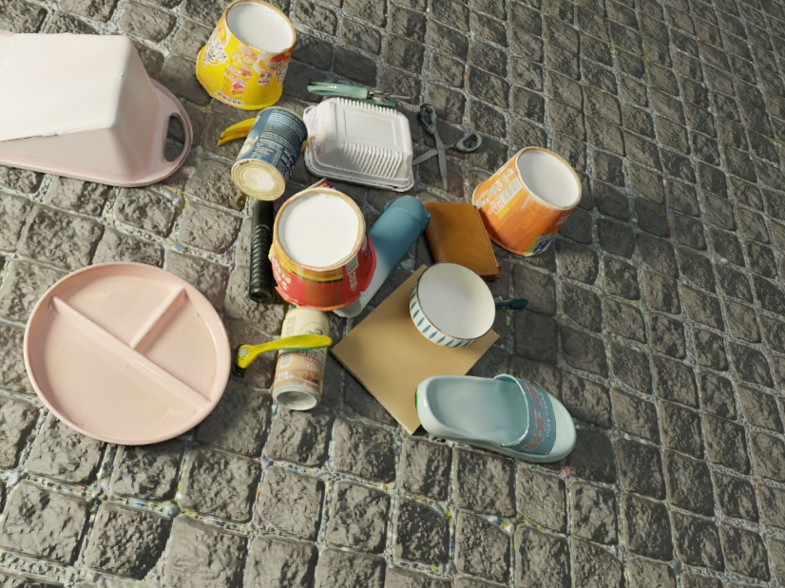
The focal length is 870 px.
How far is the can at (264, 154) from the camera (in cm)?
116.9
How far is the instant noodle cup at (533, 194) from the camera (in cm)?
136.4
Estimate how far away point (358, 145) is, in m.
1.29
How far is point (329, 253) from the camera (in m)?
1.02
